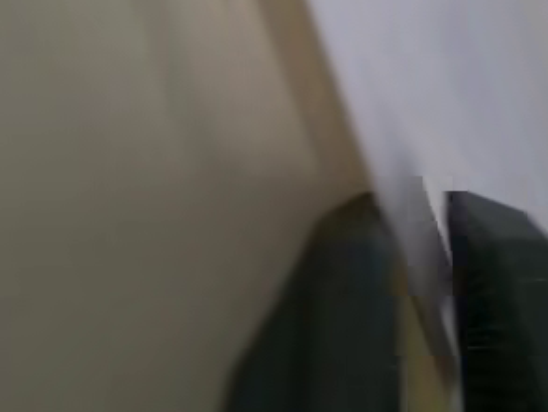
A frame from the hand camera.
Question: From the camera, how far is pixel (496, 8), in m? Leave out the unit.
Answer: 0.142

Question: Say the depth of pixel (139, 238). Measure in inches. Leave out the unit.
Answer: 3.5

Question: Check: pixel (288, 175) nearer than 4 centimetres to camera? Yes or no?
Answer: no

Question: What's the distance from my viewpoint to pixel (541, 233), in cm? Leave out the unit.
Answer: 8.1

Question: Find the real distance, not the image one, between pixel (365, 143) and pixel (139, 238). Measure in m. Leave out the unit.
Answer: 0.034

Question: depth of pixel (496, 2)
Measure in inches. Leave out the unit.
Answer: 5.6

